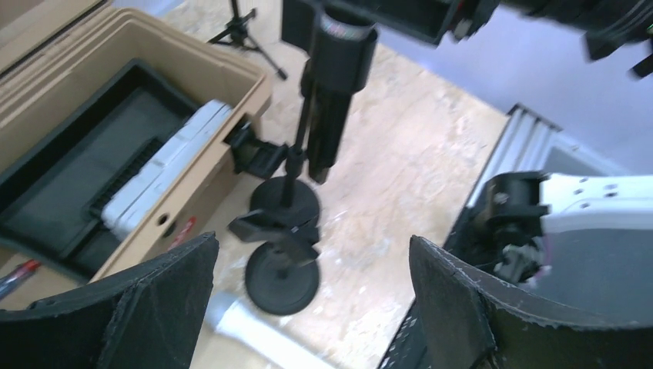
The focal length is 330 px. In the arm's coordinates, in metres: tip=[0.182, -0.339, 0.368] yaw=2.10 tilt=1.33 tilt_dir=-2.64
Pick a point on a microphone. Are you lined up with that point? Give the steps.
Microphone: at (229, 318)
Where the gripper would land, going straight down: (298, 323)
Offset right in the image ≈ -0.086 m
Offset up in the image ≈ 0.001 m
Image right, in the arm's axes = (cos(yaw), sin(yaw)) = (cos(2.10), sin(2.10)) = (-0.505, 0.863)
Image up, in the arm's axes = (-sin(yaw), cos(yaw)) = (-0.863, -0.505)
Move = offset right × image right + offset up × image up = -0.086 × (-0.505, 0.863) + 0.001 × (-0.863, -0.505) = (0.043, -0.075) m
Goal = tip + move = (0.182, -0.339) + (0.043, -0.075) = (0.225, -0.414) m
Length of the move = √(0.043² + (-0.075)²) = 0.086 m
Lined up (within 0.02 m)? 0.086 ≥ 0.02, so no
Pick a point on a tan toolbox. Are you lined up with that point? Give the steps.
Tan toolbox: at (71, 40)
Where the gripper would land, going straight down: (298, 323)
Offset right in the image ≈ -0.294 m
Offset up in the image ≈ 0.299 m
Image right, in the arm's axes = (cos(yaw), sin(yaw)) = (cos(2.10), sin(2.10)) = (-0.505, 0.863)
Image up, in the arm's axes = (-sin(yaw), cos(yaw)) = (-0.863, -0.505)
Move = offset right × image right + offset up × image up = -0.294 × (-0.505, 0.863) + 0.299 × (-0.863, -0.505) = (-0.110, -0.405) m
Goal = tip + move = (0.182, -0.339) + (-0.110, -0.405) = (0.072, -0.744) m
Length of the move = √((-0.110)² + (-0.405)²) = 0.420 m
Lined up (within 0.02 m)? 0.420 ≥ 0.02, so no
